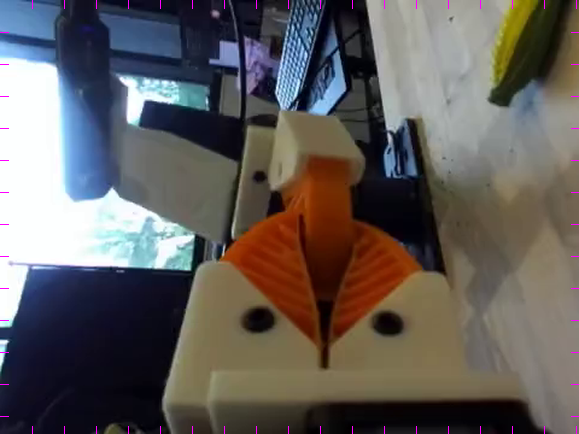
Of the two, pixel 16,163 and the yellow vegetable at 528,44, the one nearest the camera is the yellow vegetable at 528,44.
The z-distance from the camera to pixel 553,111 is 274 mm.
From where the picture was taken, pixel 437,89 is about 437 mm away.
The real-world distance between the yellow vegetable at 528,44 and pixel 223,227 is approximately 228 mm.
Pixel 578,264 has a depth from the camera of 245 mm.
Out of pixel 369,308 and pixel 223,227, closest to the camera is pixel 369,308.
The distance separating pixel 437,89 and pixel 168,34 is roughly 2943 mm.
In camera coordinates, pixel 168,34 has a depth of 2993 mm.
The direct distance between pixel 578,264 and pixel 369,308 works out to 164 mm.
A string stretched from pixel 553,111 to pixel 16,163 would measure 3032 mm.
